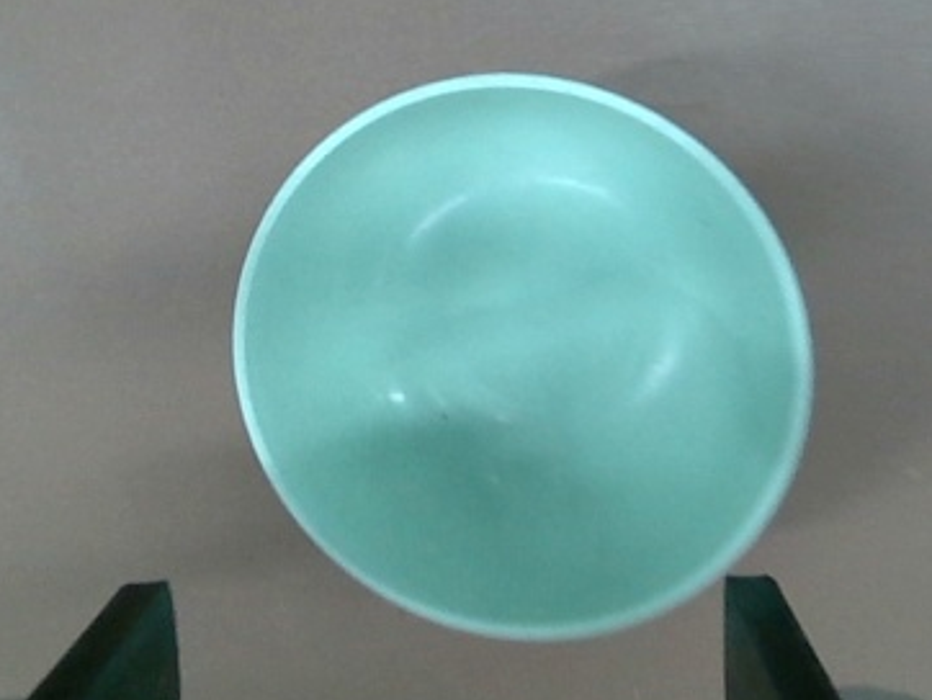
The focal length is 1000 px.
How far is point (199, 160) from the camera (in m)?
0.290
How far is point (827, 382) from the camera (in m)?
0.271
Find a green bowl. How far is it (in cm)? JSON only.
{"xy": [523, 353], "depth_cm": 27.9}
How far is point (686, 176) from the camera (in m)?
0.241
